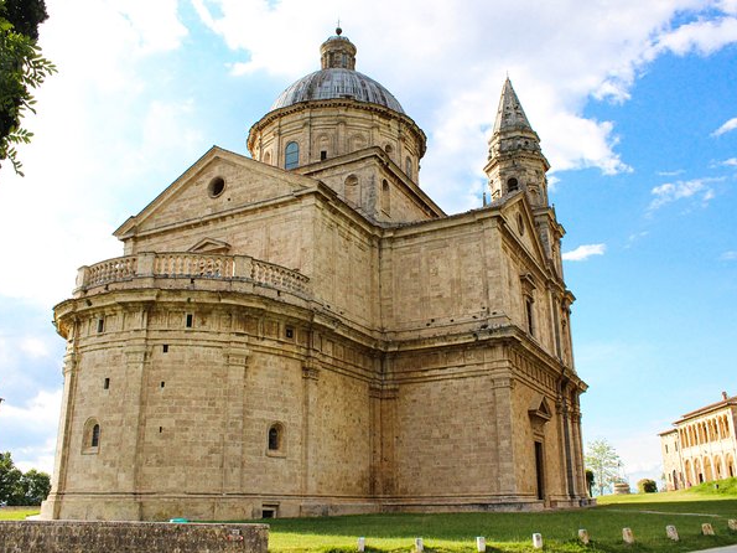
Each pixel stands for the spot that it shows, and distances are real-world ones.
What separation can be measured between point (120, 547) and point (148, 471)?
6.96 meters

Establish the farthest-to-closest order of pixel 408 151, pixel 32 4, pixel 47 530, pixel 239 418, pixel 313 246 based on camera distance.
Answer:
pixel 408 151 > pixel 313 246 > pixel 239 418 > pixel 47 530 > pixel 32 4

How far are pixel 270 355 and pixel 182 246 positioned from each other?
27.6ft

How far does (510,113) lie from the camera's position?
40.0 meters

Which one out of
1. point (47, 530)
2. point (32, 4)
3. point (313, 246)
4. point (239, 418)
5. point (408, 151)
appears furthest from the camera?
point (408, 151)

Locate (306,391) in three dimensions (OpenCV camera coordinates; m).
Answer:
(-1.95, 3.61, 22.16)

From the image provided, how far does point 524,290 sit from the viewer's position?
29.8m

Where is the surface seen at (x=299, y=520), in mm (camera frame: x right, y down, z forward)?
(-1887, 6624, 19158)

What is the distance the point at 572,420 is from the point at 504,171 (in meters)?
13.7

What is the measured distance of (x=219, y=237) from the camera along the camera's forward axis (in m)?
26.8

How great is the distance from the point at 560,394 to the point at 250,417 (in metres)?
17.6

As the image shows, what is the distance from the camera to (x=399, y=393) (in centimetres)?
2634

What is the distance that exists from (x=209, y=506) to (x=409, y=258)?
493 inches

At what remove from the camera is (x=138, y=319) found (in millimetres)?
20563

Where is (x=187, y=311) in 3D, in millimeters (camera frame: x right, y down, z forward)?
(-5267, 1027, 20555)

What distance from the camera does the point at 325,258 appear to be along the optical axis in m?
24.6

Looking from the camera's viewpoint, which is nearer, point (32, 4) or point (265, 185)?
point (32, 4)

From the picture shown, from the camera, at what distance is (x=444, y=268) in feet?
88.0

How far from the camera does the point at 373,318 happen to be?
2702cm

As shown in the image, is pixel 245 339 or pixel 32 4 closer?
pixel 32 4

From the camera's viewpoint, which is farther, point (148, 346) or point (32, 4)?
point (148, 346)

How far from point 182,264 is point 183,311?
61.1 inches

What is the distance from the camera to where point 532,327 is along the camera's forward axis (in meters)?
30.3
